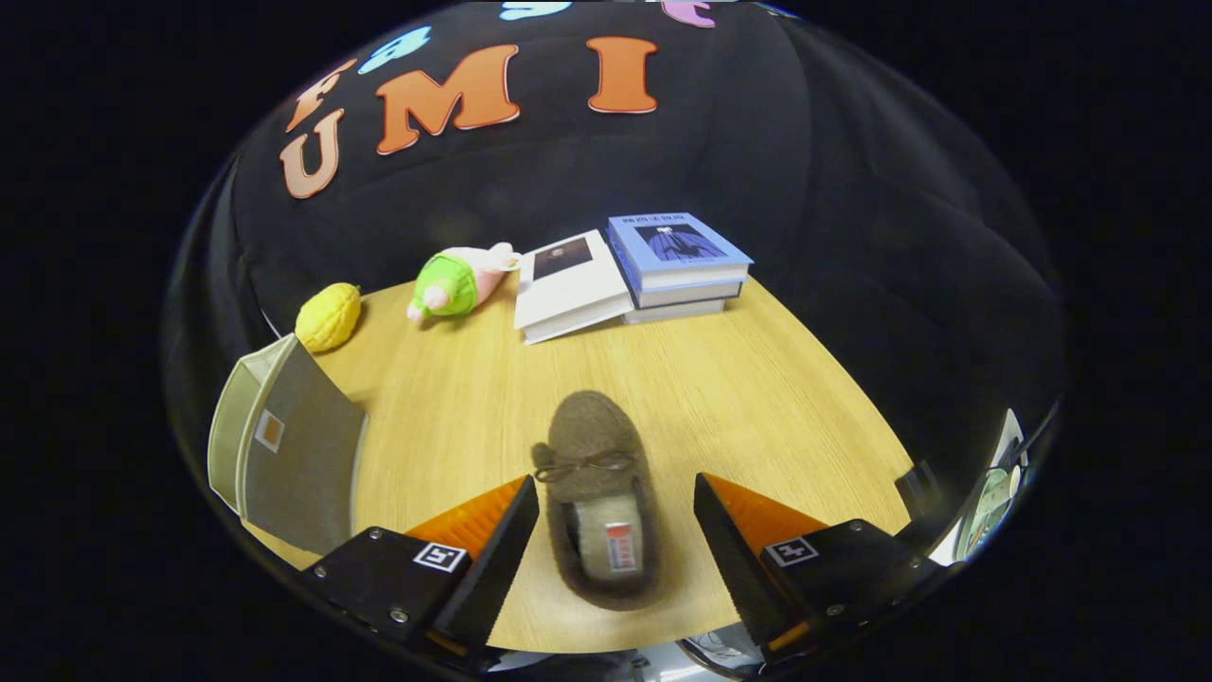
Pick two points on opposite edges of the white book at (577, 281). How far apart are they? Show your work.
Actual size ≈ 16.3 cm
Endpoints: (515, 303), (619, 268)
Size in the image = √((619 − 515)² + (303 − 268)²) = 110 px
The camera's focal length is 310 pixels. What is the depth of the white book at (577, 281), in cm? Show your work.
Depth = focal length × actual size ÷ size in the image = 310 × 16.3 ÷ 110 = 45.9 cm
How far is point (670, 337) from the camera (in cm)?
41.6
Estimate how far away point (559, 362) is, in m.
0.395
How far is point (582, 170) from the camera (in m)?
0.593
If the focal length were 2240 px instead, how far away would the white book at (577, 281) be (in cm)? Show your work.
Depth = focal length × actual size ÷ size in the image = 2240 × 16.3 ÷ 110 = 331.9 cm
